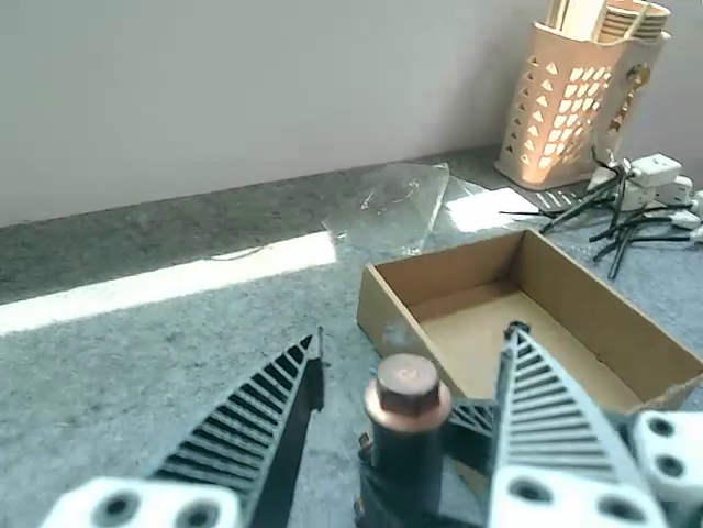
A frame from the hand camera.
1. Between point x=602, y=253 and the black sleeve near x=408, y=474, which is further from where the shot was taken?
Point x=602, y=253
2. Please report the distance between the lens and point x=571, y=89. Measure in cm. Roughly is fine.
Approx. 51 cm
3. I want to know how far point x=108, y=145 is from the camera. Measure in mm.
Approx. 418 mm
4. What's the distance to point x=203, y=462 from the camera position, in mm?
Approx. 85 mm
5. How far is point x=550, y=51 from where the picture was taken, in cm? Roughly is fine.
Approx. 51 cm
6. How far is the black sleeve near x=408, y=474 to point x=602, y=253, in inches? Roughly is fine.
Approx. 17 in
